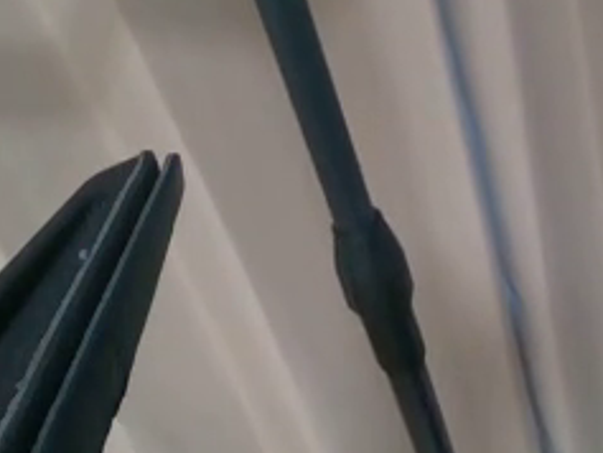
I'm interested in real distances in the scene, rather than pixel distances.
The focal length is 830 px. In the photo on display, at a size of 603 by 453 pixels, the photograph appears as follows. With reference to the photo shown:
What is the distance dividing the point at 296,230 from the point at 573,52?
26.4 centimetres

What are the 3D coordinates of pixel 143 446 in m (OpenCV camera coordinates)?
(-0.145, 0.206, 0.815)

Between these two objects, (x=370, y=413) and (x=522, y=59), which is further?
(x=370, y=413)

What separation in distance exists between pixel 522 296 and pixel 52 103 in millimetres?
412

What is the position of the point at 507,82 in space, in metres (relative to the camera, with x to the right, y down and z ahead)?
(0.149, -0.105, 0.584)

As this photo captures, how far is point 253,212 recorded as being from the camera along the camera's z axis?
0.657m

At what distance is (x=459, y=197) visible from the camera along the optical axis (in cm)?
65.2

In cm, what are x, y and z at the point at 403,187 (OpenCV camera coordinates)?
(8.3, -3.3, 66.4)

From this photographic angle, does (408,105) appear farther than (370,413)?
No

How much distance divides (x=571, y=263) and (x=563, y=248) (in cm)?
2.2

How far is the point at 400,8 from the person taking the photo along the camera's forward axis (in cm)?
55.8

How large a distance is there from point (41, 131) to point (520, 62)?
0.346m

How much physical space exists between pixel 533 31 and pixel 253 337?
33.6 centimetres

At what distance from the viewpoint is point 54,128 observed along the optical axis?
0.627 m

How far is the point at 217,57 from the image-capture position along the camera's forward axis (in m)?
0.587

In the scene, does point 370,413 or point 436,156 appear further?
point 370,413

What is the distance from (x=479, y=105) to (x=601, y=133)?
0.474 ft

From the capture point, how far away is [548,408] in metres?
0.814

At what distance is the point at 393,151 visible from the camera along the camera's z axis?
0.643 metres

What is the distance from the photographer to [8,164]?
62.4 centimetres

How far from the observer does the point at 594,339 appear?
795 millimetres
